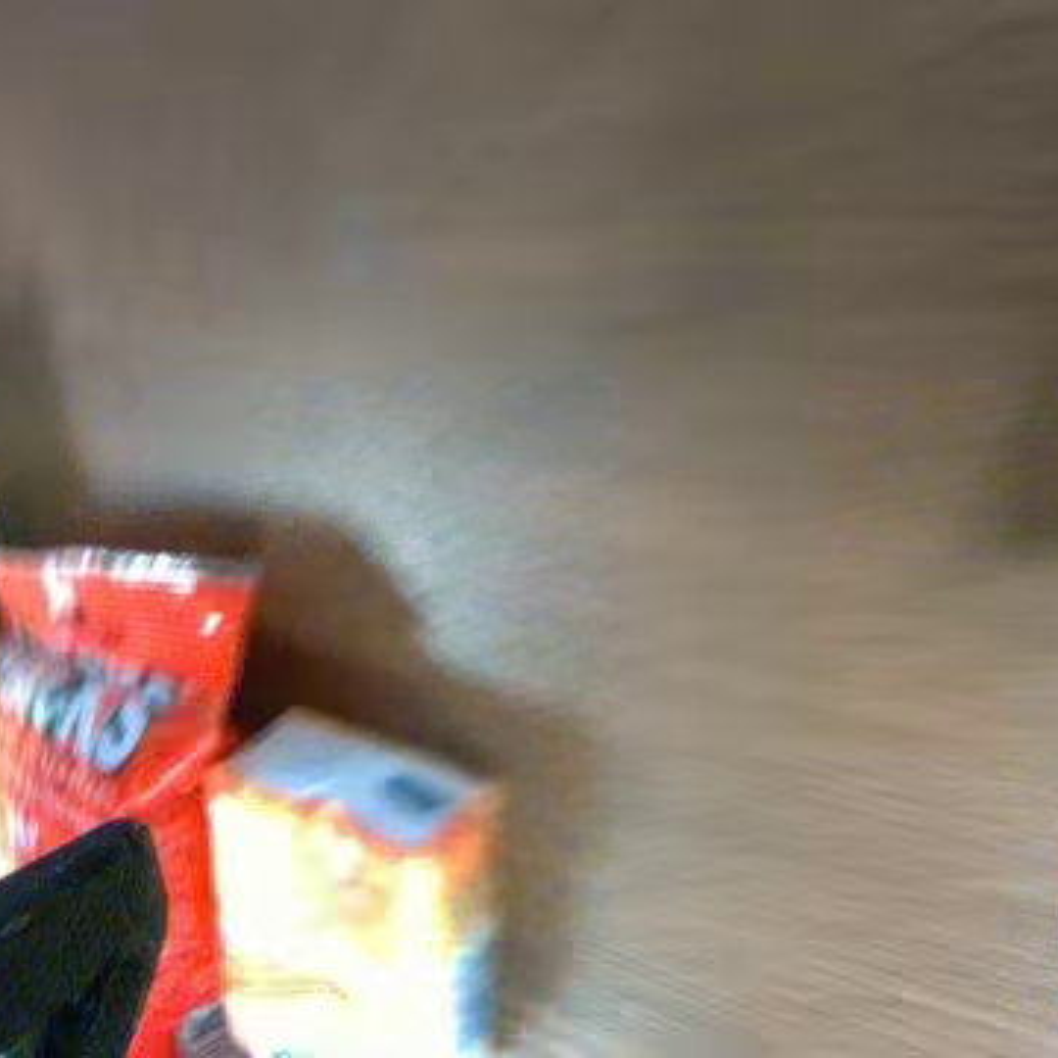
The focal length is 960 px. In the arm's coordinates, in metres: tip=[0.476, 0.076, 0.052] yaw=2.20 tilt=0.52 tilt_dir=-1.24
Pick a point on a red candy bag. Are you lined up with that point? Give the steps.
Red candy bag: pixel (121, 618)
Going straight down, the gripper lands at: (801, 660)
Gap right in the picture: about -0.141 m
Gap up in the picture: about -0.016 m (measured parallel to the ground, though from here the point appears above the landing spot)
Picture right, in the arm's axes = (cos(yaw), sin(yaw)) = (cos(2.20), sin(2.20)) = (-0.589, 0.808)
Picture up, in the arm's axes = (-sin(yaw), cos(yaw)) = (-0.808, -0.589)
Move = gap right * picture right + gap up * picture up = -0.141 * (-0.589, 0.808) + (-0.016) * (-0.808, -0.589) = (0.096, -0.105) m
New position = tip + move = (0.476, 0.076) + (0.096, -0.105) = (0.572, -0.029) m
Length of the move = sqrt(0.096^2 + (-0.105)^2) = 0.142 m
Lined up (within 0.02 m)? 0.142 >= 0.02, so no
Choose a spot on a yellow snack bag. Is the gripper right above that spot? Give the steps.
Yellow snack bag: pixel (348, 821)
Going straight down, the gripper lands at: (801, 660)
Gap right in the picture: about -0.070 m
Gap up in the picture: about -0.037 m
Picture right, in the arm's axes = (cos(yaw), sin(yaw)) = (cos(2.20), sin(2.20)) = (-0.589, 0.808)
Picture up, in the arm's axes = (-sin(yaw), cos(yaw)) = (-0.808, -0.589)
Move = gap right * picture right + gap up * picture up = -0.070 * (-0.589, 0.808) + (-0.037) * (-0.808, -0.589) = (0.071, -0.035) m
New position = tip + move = (0.476, 0.076) + (0.071, -0.035) = (0.547, 0.041) m
Length of the move = sqrt(0.071^2 + (-0.035)^2) = 0.079 m
Lined up (within 0.02 m)? 0.079 >= 0.02, so no
